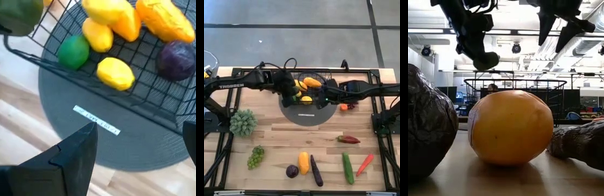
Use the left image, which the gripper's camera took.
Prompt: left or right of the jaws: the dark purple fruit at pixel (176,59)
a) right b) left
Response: a

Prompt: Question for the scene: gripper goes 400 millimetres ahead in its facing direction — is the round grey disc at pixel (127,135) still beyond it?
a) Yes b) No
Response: b

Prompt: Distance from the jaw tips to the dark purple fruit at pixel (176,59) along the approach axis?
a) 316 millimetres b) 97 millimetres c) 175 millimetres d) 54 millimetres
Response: c

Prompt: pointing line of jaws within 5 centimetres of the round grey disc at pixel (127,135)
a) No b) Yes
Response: a

